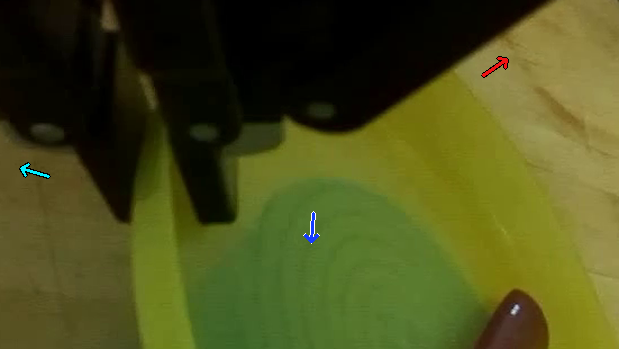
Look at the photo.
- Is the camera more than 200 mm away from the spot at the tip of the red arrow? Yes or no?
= yes
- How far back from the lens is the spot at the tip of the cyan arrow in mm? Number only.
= 212
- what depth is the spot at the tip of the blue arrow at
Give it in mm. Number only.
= 225
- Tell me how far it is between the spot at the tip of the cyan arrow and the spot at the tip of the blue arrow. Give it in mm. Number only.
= 77
